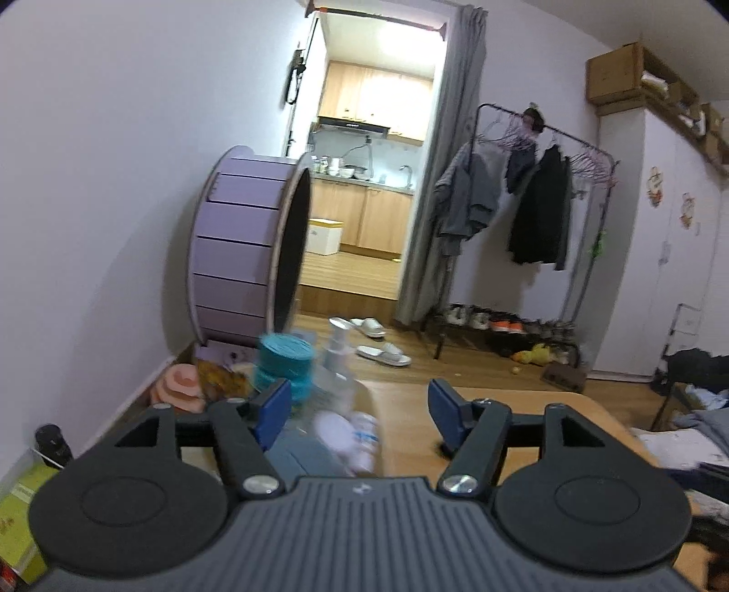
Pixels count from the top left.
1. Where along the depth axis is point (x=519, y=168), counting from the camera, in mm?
1634 millimetres.
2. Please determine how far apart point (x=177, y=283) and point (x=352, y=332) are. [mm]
1067 millimetres.
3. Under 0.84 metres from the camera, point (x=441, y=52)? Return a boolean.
False
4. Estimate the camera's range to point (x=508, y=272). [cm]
205.3 centimetres.
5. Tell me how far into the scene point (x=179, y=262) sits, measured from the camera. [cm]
109.1 centimetres.
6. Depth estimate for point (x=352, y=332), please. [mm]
1945 millimetres.
